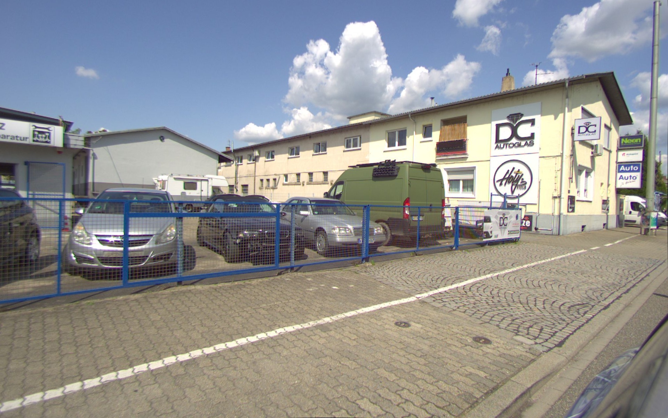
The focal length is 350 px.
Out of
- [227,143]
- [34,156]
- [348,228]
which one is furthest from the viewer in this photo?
[227,143]

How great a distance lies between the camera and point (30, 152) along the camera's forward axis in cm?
1101

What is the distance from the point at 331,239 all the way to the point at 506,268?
403 cm

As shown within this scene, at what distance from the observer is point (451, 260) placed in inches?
330

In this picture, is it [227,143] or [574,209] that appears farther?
[227,143]

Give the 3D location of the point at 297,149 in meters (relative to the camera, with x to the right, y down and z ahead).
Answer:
(-3.76, -6.23, 40.35)

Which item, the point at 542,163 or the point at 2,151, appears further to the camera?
the point at 542,163

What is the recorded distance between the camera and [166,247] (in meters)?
5.72

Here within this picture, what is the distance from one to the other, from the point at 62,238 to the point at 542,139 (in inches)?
776

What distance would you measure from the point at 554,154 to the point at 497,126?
10.9 feet

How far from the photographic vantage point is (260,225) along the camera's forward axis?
6.03 m

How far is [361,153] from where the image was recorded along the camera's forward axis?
27357 millimetres

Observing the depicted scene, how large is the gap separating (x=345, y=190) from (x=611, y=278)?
7.57m

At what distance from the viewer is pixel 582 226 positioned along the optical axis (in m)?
18.0

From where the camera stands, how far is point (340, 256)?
838 centimetres

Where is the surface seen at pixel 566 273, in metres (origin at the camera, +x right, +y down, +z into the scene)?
(5.03, 1.40, 7.32)

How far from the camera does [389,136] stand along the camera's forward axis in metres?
25.8

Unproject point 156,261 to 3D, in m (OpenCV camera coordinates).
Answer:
(-2.82, 0.88, 5.63)

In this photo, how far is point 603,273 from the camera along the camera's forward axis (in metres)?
7.56

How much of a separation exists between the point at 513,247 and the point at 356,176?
5.53 metres

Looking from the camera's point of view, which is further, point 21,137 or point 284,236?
point 21,137

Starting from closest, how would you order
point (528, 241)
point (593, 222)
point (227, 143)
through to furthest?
point (528, 241) < point (593, 222) < point (227, 143)

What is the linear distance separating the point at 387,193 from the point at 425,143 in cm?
1350
